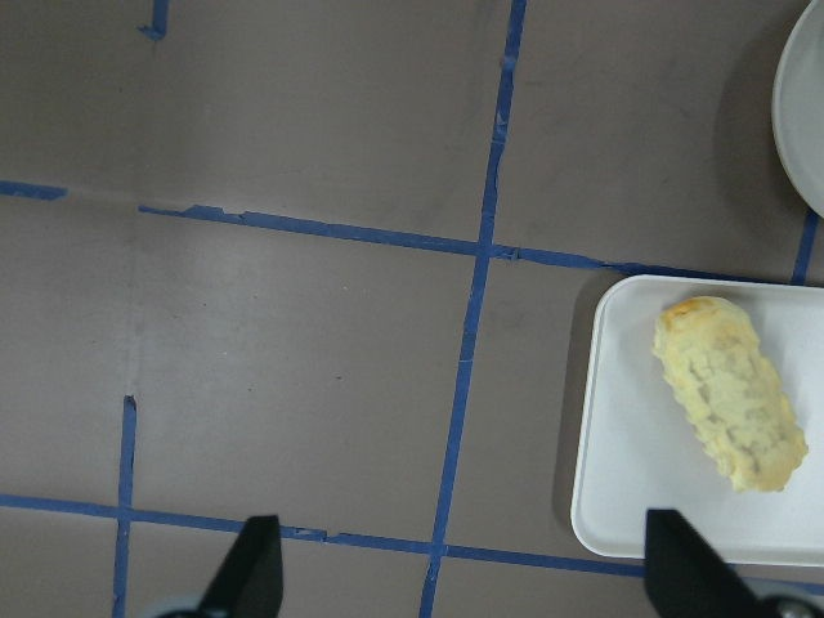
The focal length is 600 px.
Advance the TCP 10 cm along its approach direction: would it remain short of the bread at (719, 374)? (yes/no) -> yes
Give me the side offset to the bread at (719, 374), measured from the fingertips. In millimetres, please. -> About 197 mm to the right, I think.
